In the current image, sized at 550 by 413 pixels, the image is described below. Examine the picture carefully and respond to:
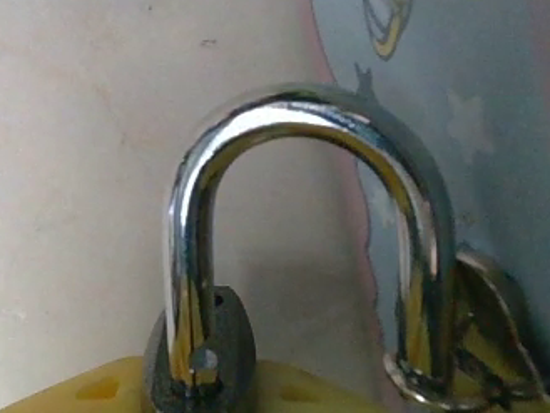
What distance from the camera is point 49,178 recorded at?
0.340ft

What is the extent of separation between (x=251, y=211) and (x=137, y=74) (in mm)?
29

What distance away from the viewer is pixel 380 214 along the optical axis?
4.34 inches

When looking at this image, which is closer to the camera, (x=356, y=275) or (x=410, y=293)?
(x=410, y=293)

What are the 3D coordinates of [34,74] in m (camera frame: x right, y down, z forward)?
(-0.039, -0.021, 0.101)

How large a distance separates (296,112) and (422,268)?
0.068 ft

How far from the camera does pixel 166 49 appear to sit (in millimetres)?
104

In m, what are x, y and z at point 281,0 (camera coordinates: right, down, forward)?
(0.001, -0.034, 0.107)

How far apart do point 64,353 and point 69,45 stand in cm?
5.1

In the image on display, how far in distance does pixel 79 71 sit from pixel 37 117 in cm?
1.0

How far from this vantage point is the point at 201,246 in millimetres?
73

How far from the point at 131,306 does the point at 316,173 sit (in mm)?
38

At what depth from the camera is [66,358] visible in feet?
0.353

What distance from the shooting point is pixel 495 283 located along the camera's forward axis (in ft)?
0.229

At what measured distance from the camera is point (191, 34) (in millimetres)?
105

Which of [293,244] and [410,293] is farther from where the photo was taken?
[293,244]

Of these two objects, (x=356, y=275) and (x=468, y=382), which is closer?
(x=468, y=382)

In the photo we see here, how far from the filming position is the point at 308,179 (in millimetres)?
111

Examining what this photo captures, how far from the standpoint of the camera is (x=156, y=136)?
10.6cm

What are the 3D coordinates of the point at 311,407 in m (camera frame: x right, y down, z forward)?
(0.004, 0.024, 0.080)

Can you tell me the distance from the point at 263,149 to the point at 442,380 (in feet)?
0.158
